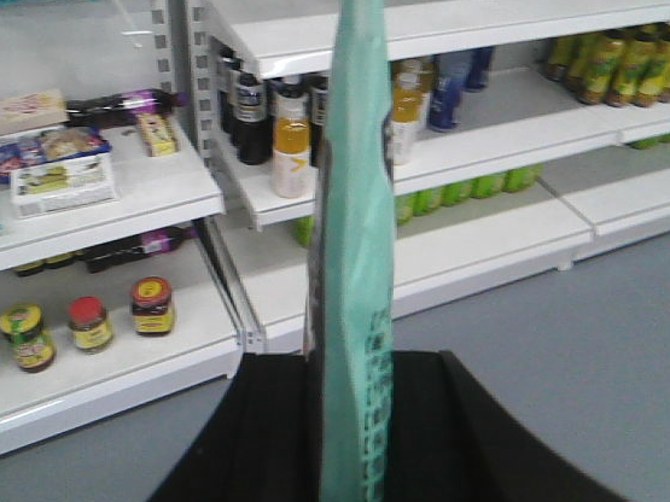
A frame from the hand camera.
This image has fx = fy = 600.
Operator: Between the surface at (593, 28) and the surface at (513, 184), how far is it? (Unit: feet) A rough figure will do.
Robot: 2
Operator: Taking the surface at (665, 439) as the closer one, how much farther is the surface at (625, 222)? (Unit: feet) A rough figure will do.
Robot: 1
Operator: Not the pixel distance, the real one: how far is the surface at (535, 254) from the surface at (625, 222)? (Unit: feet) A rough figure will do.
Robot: 1
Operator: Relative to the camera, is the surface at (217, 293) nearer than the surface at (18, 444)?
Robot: Nope.
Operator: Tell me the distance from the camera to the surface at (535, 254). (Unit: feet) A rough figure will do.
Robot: 5
